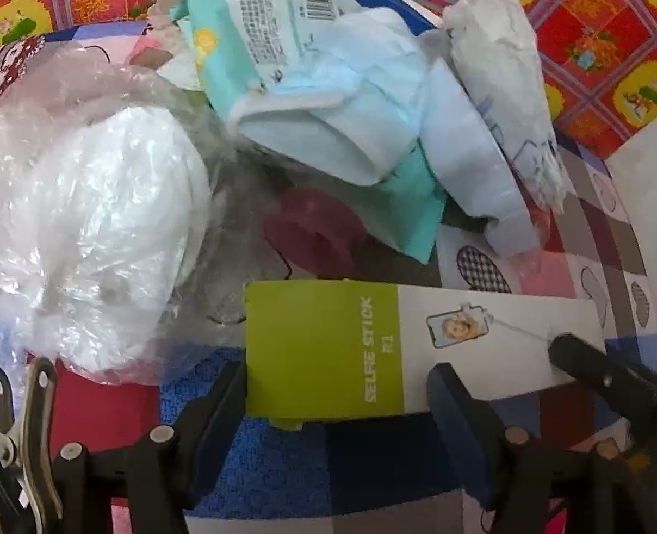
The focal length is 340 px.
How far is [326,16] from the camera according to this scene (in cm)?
16.0

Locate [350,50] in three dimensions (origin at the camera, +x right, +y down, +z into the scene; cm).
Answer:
(1.0, -10.2, 13.3)

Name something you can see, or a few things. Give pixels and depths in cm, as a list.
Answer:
- teal pack [253,46]: 13.5 cm
- crumpled white printed bag [503,89]: 12.1 cm
- white wad [79,236]: 10.1 cm
- patchwork heart cloth [296,465]: 12.8 cm

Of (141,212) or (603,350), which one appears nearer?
(141,212)

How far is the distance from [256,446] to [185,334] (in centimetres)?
5.8

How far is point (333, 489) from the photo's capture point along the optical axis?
127 millimetres

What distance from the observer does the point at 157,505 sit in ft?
0.157

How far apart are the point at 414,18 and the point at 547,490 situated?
25.4 cm

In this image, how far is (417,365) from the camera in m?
0.119

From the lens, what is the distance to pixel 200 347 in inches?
5.39

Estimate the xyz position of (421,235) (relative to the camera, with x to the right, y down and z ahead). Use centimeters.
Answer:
(4.3, -1.5, 14.9)

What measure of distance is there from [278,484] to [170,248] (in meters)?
0.109

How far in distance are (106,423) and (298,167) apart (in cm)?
13.7

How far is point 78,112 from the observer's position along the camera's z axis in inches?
4.14

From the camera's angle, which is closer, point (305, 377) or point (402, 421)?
point (305, 377)

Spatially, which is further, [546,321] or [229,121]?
[546,321]

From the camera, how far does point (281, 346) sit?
11.1 centimetres

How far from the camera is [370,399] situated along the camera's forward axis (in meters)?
0.109
